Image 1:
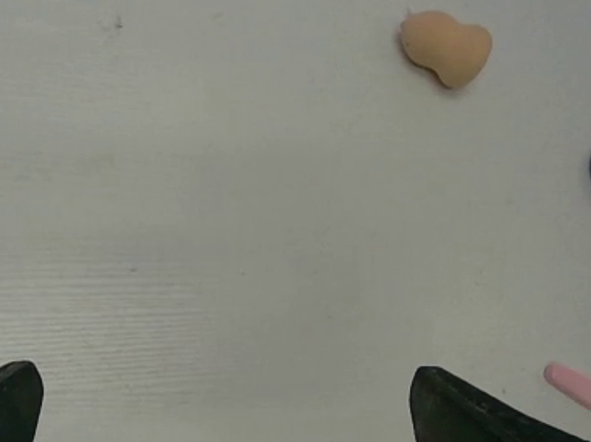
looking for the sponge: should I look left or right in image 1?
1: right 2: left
1
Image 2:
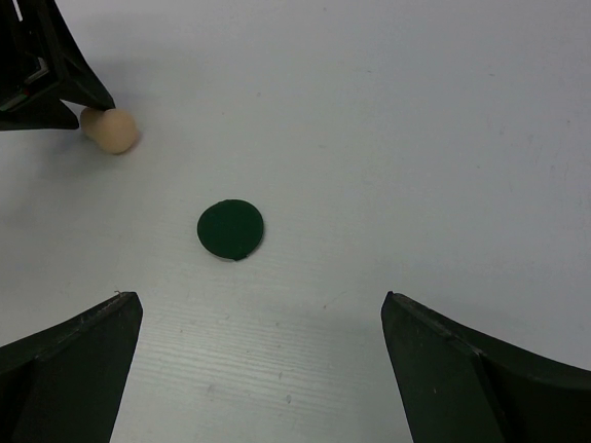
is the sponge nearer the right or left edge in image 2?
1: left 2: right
1
